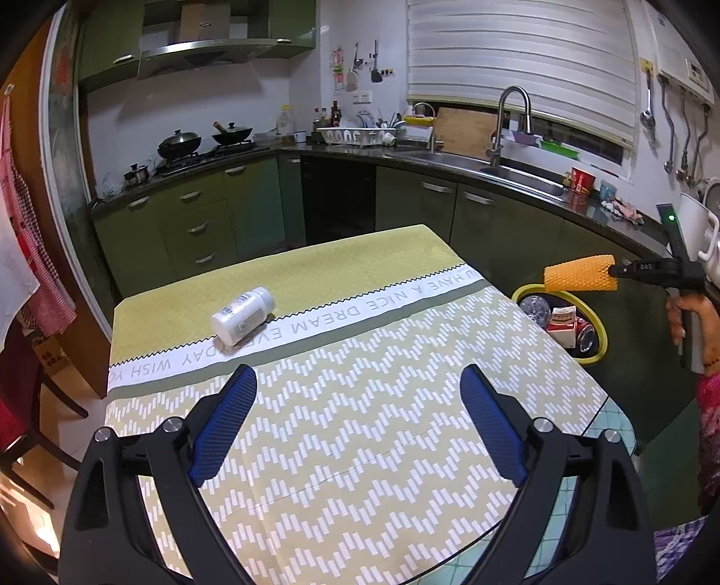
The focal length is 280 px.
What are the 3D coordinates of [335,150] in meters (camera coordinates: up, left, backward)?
(0.797, 0.120, -1.376)

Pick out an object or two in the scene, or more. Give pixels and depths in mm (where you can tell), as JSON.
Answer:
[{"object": "chair", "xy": [27, 405]}, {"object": "bin", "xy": [601, 342]}, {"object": "sink", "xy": [518, 173]}, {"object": "white pill bottle", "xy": [243, 315], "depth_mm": 322}, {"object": "net", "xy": [578, 279]}, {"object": "table", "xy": [360, 450], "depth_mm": 226}]

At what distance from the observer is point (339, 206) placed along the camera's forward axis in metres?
1.44

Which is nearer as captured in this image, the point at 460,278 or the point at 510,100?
the point at 460,278

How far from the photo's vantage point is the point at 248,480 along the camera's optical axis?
0.19m

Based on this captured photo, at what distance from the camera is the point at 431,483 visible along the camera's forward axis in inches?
7.68

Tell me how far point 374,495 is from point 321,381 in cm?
13.8

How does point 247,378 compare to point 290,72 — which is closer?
point 247,378

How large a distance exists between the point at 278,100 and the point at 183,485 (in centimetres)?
261.8

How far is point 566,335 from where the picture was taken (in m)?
0.36

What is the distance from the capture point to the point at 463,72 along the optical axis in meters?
1.12

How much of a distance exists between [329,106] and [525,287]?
2.00m

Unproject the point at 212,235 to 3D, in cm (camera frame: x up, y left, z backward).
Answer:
(38.4, 93.9, -159.2)

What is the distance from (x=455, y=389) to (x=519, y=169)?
1326mm

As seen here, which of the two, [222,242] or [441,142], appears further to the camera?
[222,242]

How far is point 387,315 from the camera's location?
380 mm

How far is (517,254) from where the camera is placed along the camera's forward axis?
2.799 feet

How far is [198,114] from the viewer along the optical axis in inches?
58.52
